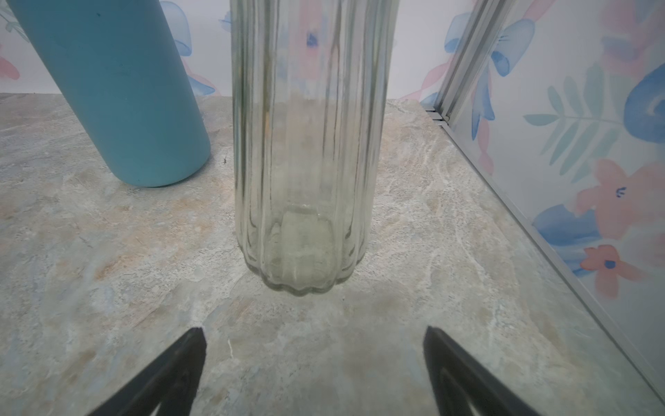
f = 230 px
> Is the blue vase at pixel <105, 46> at a distance of less than 10 centimetres from the tips of the gripper fingers? (Y/N)
N
